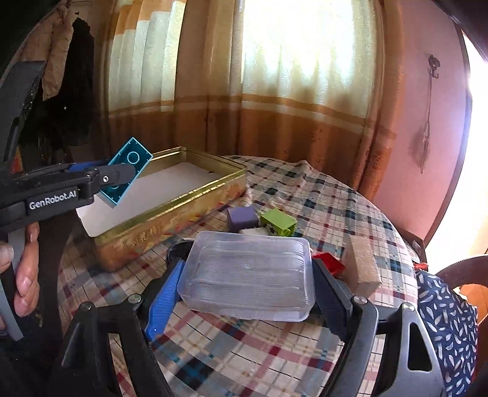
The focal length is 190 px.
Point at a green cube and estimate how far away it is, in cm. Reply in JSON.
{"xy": [278, 223], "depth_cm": 23.5}
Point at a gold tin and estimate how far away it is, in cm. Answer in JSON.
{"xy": [126, 242], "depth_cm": 17.5}
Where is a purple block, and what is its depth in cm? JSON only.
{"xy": [241, 218], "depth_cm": 25.8}
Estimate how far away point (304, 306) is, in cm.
8.6
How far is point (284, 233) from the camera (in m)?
0.234
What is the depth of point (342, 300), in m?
0.067
